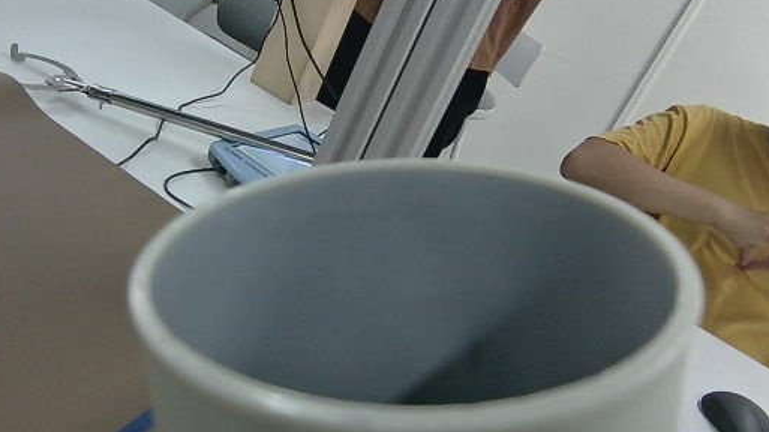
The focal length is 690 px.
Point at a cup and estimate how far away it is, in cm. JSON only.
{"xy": [387, 338], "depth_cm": 15.0}
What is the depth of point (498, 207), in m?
0.141
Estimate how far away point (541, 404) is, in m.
0.082
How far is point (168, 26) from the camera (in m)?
1.326
